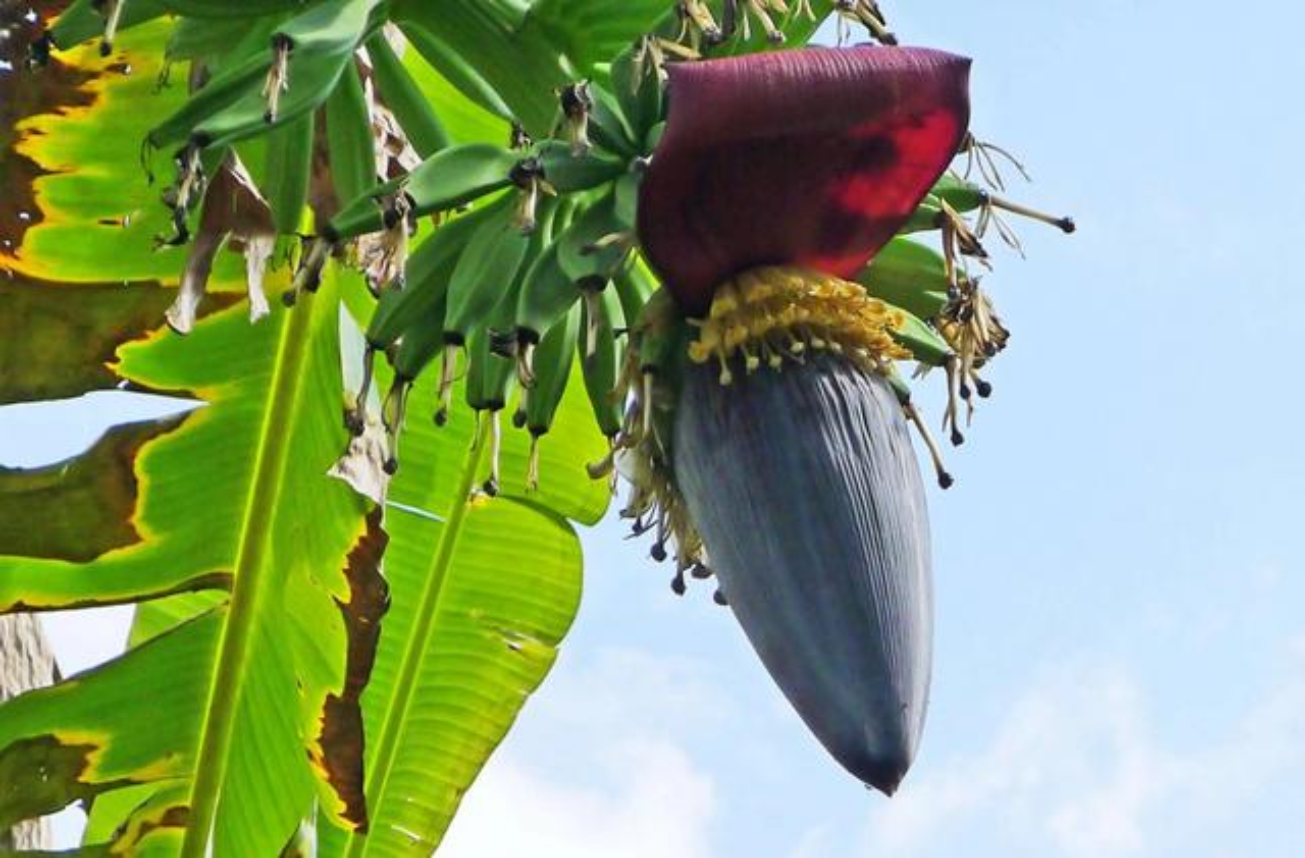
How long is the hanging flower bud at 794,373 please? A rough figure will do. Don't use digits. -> thirty-six centimetres
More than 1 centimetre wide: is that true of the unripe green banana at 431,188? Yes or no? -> yes
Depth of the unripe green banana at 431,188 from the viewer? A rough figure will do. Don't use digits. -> one hundred fifty-six centimetres
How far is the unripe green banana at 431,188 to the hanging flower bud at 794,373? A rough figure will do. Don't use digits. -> twenty-one centimetres
